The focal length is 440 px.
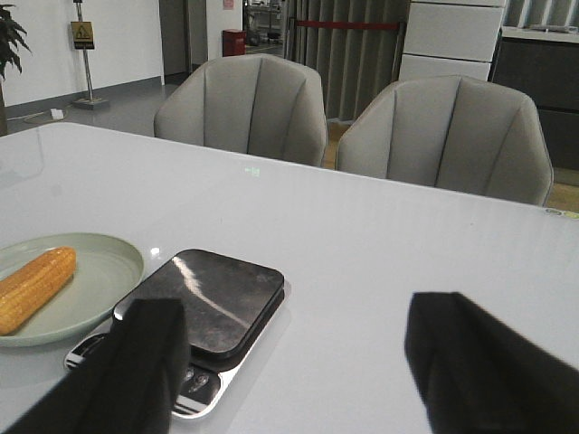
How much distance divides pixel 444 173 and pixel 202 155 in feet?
2.025

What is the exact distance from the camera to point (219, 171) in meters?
0.891

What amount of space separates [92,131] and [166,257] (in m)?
0.631

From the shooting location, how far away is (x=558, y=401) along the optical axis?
67 millimetres

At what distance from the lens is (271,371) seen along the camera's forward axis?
42.1 centimetres

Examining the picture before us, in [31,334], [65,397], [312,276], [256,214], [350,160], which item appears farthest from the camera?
[350,160]

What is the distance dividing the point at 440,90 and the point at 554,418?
1.178 m

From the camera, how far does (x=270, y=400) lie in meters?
0.390

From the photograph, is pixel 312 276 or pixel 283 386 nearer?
pixel 283 386

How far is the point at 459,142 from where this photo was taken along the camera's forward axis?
44.16 inches

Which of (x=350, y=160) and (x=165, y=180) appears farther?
(x=350, y=160)

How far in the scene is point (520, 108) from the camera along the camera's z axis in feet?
3.417

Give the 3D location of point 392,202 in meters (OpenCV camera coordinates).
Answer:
(0.188, -0.006, 0.797)

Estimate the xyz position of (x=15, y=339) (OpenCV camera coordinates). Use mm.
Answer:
(-243, 119, 403)

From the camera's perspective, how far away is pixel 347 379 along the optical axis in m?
0.419

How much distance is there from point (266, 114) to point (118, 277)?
0.827 metres

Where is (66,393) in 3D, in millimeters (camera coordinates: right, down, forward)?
(-36, 31, 74)

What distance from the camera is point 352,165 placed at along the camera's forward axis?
113.6 cm

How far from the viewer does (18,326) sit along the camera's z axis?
44.5 cm

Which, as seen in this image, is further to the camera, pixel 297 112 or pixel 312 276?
pixel 297 112

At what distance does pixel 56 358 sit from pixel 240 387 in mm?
177

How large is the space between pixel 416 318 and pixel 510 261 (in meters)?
0.604

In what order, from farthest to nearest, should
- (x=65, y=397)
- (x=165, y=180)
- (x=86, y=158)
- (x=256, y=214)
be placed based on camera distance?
(x=86, y=158), (x=165, y=180), (x=256, y=214), (x=65, y=397)
